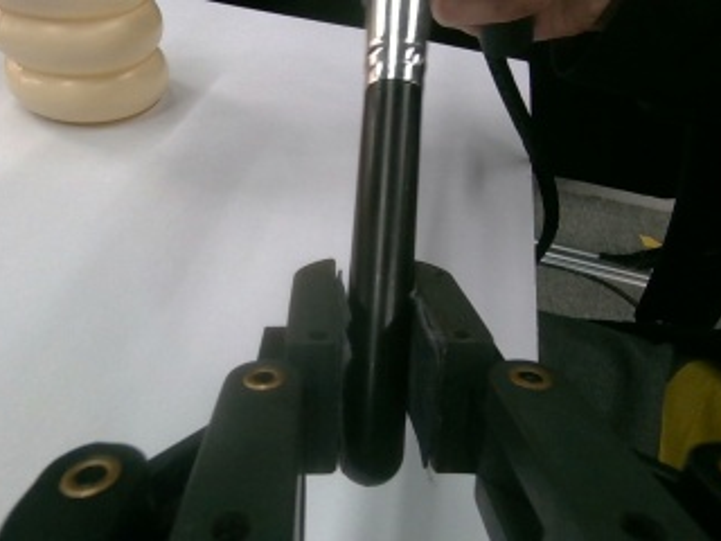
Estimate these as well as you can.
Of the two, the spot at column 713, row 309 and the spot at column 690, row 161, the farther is the spot at column 713, row 309.
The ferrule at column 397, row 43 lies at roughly 9.7cm from the camera.
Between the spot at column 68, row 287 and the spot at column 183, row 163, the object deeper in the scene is the spot at column 183, row 163.
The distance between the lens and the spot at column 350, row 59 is 43.8cm.
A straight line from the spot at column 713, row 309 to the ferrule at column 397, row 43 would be 47.9cm long.
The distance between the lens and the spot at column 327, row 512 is 16.5cm.
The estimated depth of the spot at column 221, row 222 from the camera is 26.0cm.
